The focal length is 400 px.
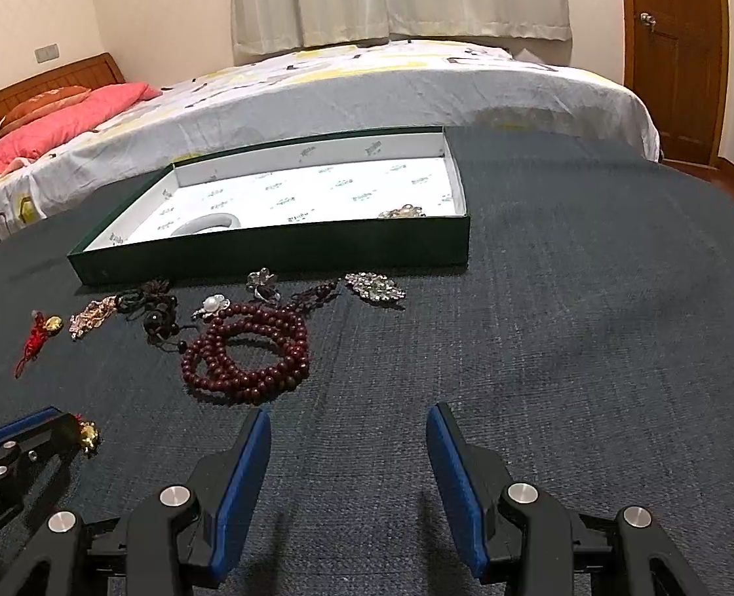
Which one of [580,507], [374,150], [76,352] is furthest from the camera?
[374,150]

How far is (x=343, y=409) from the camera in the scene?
6.93 inches

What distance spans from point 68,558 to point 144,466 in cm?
12.6

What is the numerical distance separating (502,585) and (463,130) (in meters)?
0.56

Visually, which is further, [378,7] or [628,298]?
[378,7]

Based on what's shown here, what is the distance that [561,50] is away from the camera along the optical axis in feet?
5.25

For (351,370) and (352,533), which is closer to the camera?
(352,533)

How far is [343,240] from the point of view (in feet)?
0.81

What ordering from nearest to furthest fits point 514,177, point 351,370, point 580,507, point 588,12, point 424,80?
point 580,507 → point 351,370 → point 514,177 → point 424,80 → point 588,12

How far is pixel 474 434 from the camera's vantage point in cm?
15.7

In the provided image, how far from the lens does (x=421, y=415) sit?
16.9 centimetres

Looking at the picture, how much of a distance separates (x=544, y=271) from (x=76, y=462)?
0.973 ft

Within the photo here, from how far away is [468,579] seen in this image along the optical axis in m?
0.11

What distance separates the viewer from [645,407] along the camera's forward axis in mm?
150

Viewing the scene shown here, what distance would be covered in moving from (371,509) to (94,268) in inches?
11.70

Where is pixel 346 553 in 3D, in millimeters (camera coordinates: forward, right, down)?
(123, -7, 91)

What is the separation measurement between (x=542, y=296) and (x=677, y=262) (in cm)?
13.0

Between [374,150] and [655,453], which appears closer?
[655,453]

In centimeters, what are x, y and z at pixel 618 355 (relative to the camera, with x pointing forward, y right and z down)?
(17.7, 13.0, 2.8)

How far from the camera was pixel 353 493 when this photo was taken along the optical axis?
0.467ft

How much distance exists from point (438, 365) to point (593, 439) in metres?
0.08

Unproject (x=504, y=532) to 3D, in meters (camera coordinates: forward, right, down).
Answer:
(0.064, 0.027, 0.044)

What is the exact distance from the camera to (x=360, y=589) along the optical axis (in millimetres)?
111
